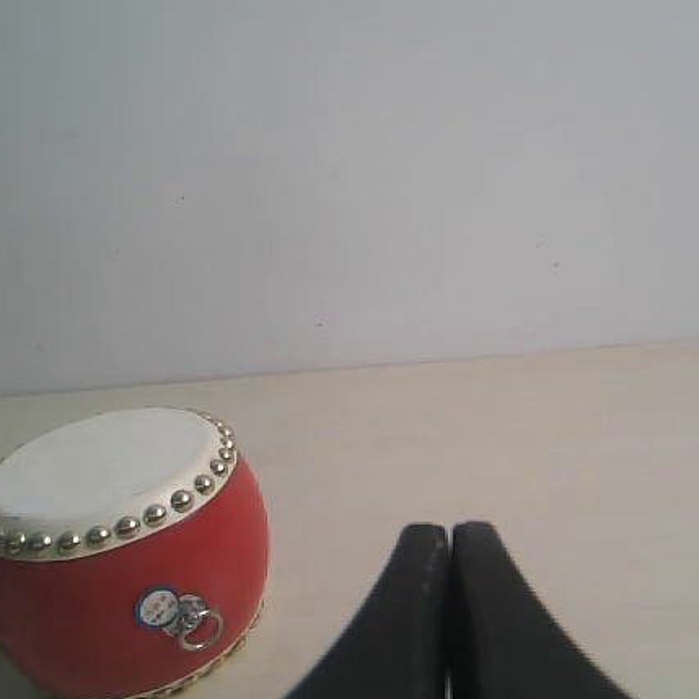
**Project the fingertip-to-drum vector onto the approach axis: how long is it?**
Roughly 19.7 centimeters.

**Q: lateral offset of the drum from the end effector's fingertips.**
13.5 centimeters to the left.

